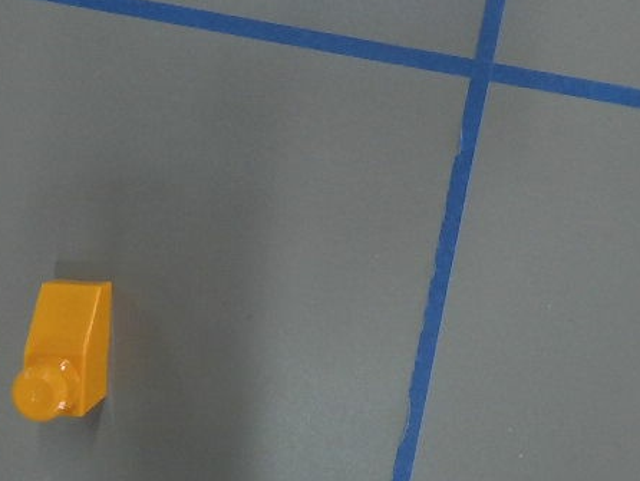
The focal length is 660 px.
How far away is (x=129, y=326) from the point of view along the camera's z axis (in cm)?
36.0

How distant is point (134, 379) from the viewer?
36.1 cm

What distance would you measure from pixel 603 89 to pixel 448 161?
0.091 meters

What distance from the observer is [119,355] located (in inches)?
14.19

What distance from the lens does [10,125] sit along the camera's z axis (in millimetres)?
353

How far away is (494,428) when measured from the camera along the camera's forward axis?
0.366 m

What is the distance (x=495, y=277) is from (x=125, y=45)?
235mm

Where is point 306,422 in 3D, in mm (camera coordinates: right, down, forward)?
(-8, 100, 364)

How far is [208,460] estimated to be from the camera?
364 millimetres

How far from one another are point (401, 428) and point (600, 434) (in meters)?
0.108

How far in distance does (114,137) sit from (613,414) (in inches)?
12.19

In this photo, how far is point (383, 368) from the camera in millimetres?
363

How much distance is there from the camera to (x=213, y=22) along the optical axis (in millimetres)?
352

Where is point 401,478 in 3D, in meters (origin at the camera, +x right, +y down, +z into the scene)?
(0.044, 0.130, 0.367)

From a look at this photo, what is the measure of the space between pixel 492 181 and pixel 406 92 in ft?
0.218

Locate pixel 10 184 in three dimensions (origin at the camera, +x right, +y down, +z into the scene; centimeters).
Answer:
(-16.8, -3.0, 35.5)

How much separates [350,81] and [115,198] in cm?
14.2

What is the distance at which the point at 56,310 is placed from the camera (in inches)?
13.19
